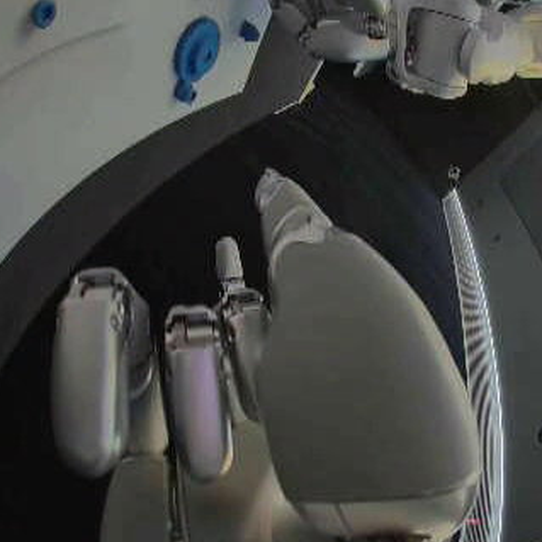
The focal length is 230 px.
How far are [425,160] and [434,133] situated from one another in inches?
11.22

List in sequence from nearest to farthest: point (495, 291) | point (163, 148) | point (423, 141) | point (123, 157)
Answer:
point (123, 157) < point (163, 148) < point (495, 291) < point (423, 141)

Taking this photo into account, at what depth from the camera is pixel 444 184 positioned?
85.74 inches

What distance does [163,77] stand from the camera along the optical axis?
19.9 centimetres

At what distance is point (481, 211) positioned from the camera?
1.553 meters

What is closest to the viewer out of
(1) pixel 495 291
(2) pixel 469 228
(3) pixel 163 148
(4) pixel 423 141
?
(3) pixel 163 148

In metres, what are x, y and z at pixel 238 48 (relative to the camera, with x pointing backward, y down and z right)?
(-0.269, -0.253, -0.051)

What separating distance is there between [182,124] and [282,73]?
305 mm

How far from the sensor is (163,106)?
9.05 inches

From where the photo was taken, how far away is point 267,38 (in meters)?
0.307

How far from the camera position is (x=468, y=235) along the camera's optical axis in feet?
5.332

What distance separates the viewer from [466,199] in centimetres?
184.2

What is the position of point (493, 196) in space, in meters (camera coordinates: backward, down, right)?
(-1.454, -0.595, 2.047)

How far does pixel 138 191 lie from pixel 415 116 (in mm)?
2754

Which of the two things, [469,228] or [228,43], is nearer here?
[228,43]

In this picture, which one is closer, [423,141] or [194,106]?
[194,106]

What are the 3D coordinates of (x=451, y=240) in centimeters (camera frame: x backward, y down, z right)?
(-181.5, -26.4, 176.6)

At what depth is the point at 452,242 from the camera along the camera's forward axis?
1.782m

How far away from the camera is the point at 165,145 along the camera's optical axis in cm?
28.9

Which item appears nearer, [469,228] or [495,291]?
[495,291]

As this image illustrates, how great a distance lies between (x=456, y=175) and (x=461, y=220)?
59.2cm

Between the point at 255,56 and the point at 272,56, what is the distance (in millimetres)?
65

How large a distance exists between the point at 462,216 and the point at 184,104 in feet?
8.478
